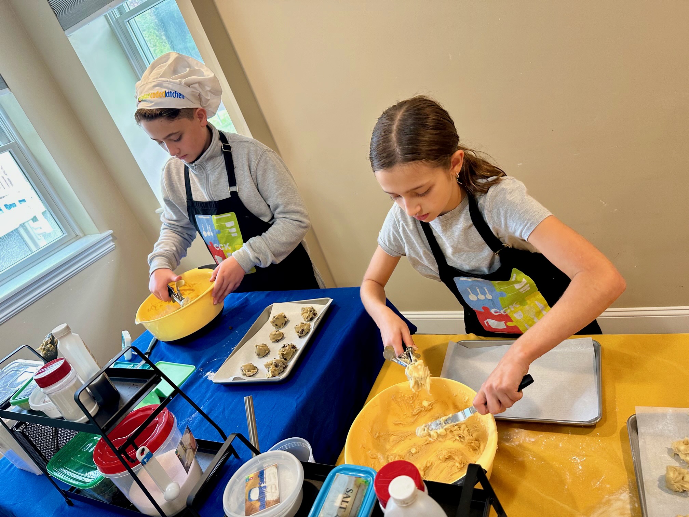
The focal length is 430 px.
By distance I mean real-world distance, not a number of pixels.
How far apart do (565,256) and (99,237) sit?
2931 millimetres

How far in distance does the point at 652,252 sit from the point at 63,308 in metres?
3.31

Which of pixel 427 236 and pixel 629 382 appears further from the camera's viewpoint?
pixel 427 236

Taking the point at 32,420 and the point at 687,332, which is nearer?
the point at 32,420

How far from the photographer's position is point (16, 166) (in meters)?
2.83

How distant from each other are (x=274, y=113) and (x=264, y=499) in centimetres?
215

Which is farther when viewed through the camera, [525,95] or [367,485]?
[525,95]

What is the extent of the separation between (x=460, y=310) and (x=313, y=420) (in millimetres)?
1651

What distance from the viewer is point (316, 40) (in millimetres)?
2174

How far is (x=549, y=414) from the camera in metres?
0.98

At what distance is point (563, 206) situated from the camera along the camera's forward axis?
2.07 metres

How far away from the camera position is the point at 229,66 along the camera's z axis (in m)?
2.39

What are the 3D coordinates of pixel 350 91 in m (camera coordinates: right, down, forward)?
(0.03, -0.86, 2.23)

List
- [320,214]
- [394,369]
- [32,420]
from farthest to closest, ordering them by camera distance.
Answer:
[320,214] > [394,369] > [32,420]

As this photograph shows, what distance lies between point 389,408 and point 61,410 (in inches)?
29.4

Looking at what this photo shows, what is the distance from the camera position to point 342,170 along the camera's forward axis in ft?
8.14

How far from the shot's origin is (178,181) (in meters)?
1.94

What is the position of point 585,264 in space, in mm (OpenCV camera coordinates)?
(553, 14, 987)

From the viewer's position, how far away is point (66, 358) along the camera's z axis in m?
1.08

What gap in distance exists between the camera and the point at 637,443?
0.84 meters

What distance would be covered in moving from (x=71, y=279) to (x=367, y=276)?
2237 millimetres

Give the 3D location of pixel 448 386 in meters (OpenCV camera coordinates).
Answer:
(0.26, 0.32, 1.09)

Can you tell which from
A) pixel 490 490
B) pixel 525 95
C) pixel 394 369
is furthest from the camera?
pixel 525 95
